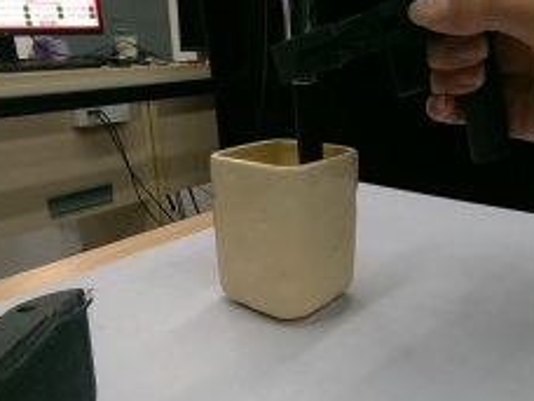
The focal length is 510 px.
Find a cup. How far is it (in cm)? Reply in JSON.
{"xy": [284, 200], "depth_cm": 31.6}
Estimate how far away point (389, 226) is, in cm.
54.1
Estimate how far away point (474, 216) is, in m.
0.559
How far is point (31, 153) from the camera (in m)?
1.392
